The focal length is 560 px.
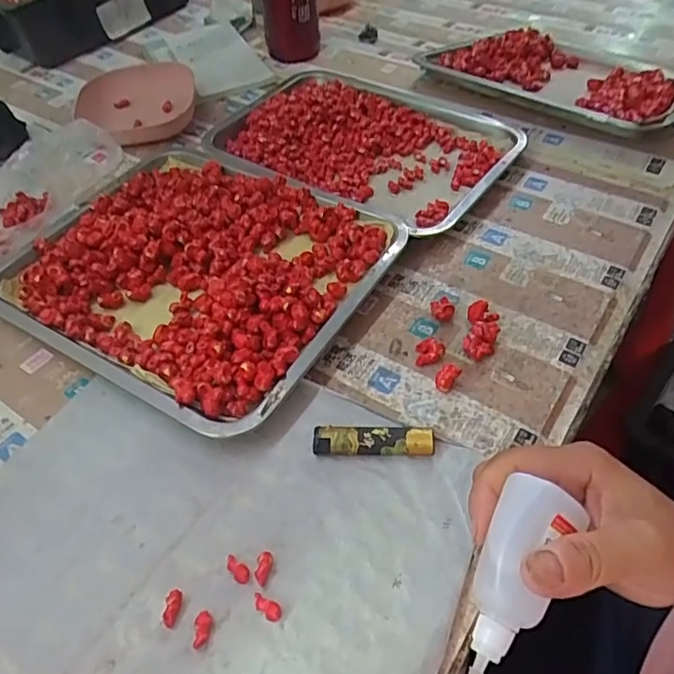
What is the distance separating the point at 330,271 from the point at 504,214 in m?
0.185

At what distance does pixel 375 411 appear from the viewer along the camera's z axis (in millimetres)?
398

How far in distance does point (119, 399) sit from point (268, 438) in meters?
0.121

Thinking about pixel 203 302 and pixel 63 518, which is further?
pixel 203 302

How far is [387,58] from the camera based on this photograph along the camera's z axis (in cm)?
78.9

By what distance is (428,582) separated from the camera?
0.319 meters

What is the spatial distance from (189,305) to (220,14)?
2.051ft

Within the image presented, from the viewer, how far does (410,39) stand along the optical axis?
88.0cm

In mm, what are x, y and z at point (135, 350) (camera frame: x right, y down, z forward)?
(-158, 11, 437)

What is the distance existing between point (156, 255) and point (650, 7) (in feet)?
2.840

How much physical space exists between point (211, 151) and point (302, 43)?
29.3cm

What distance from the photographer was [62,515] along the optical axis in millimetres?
360

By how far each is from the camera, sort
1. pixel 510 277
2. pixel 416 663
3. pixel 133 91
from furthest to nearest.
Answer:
pixel 133 91, pixel 510 277, pixel 416 663

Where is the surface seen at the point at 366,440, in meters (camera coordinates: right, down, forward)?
(0.020, 0.069, 0.372)

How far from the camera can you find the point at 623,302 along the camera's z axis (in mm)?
459

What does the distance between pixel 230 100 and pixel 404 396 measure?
50.2 centimetres

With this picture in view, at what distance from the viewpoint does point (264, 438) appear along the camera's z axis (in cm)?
39.1

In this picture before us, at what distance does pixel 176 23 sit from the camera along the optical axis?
0.891 meters

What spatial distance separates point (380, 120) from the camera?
0.631 meters

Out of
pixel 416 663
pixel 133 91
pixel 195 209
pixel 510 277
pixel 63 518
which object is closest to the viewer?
pixel 416 663

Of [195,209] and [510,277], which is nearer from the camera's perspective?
[510,277]

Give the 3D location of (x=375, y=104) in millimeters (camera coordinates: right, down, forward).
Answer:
(46, -276, 660)

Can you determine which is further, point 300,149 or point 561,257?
point 300,149
